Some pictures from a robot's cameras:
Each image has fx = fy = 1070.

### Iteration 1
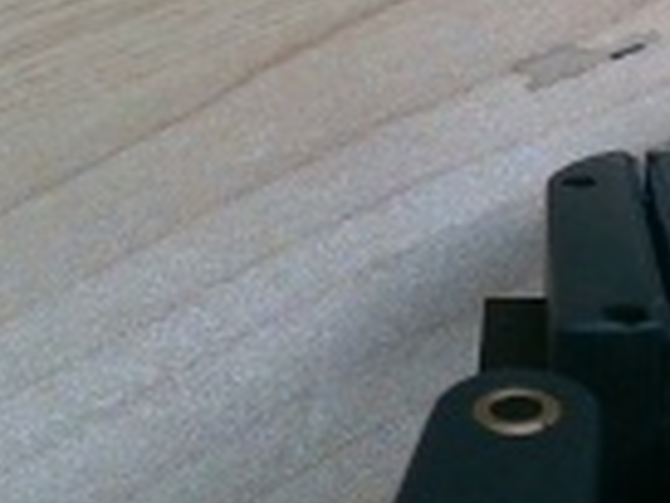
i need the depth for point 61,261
113 millimeters

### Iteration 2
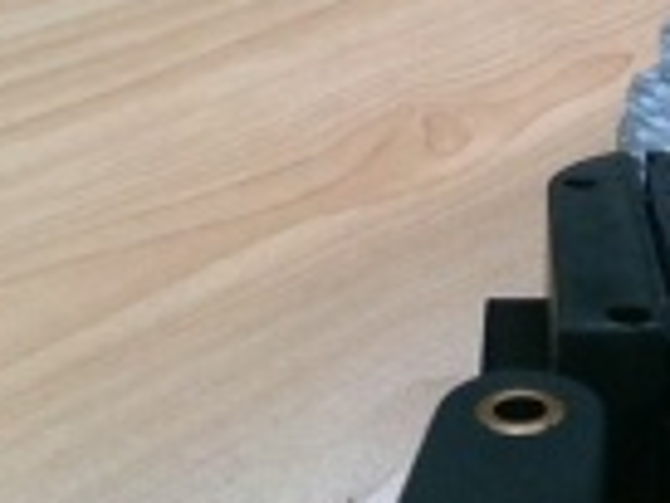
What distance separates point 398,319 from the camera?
219 millimeters
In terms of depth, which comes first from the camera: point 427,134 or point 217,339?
Point 217,339
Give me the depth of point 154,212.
241 millimeters
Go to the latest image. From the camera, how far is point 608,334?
76 millimeters
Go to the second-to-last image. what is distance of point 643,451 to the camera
77 millimeters
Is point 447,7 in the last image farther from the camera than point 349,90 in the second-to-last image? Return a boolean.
True
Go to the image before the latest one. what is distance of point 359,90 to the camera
123 millimeters
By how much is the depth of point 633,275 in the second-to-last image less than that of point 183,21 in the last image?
201 millimeters
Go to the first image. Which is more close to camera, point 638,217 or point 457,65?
Point 638,217
